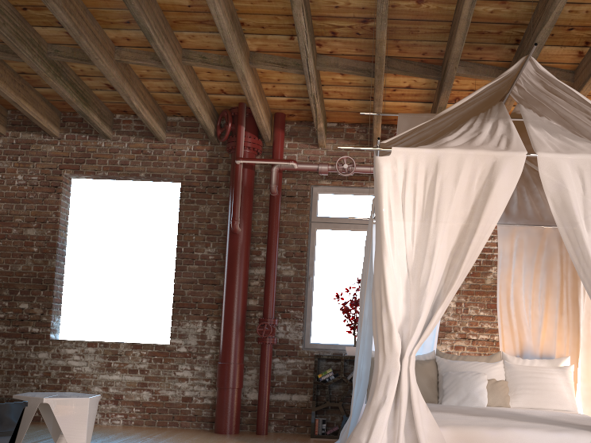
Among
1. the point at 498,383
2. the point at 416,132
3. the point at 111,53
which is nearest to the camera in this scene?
the point at 416,132

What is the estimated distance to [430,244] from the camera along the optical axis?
3951 mm

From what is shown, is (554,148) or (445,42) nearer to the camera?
(554,148)

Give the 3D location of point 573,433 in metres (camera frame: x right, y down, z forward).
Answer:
(1.61, 1.23, 3.84)

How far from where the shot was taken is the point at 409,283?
401 cm

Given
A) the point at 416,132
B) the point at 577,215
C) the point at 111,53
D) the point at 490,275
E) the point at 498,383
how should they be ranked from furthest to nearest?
the point at 490,275
the point at 111,53
the point at 498,383
the point at 416,132
the point at 577,215

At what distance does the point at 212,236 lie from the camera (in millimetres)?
7717

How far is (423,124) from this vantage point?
4166 millimetres

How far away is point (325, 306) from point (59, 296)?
2929mm

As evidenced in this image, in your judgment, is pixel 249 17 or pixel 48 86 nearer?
pixel 249 17

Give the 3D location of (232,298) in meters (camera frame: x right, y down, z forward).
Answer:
(-0.64, 0.79, 7.26)

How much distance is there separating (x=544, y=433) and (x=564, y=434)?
0.11 metres

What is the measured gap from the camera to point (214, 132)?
769 centimetres

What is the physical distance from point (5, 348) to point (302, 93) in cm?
415

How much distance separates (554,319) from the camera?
597 centimetres

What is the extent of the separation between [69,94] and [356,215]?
307 cm

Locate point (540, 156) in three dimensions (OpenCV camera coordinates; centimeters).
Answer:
(140, -38, 397)

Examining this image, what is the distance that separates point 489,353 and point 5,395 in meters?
5.18

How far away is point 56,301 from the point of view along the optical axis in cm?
787

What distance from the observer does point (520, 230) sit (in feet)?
20.1

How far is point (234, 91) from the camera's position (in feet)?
23.6

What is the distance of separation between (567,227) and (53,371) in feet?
18.9

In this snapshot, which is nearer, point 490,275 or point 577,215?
point 577,215
